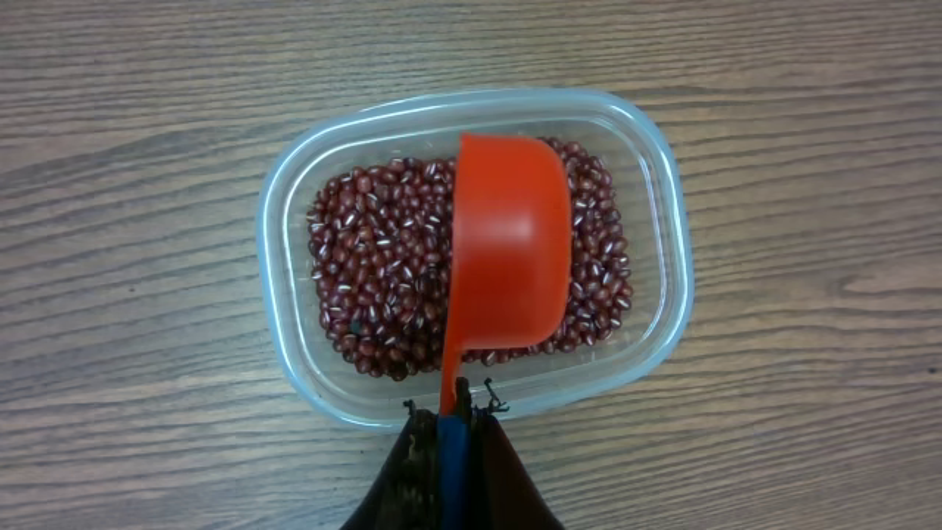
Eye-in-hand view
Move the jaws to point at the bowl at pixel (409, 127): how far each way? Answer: 22 millimetres left, 43 millimetres up
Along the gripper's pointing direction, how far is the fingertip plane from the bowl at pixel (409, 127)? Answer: 108 millimetres
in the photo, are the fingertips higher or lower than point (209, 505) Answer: higher
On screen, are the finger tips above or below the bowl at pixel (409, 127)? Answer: below
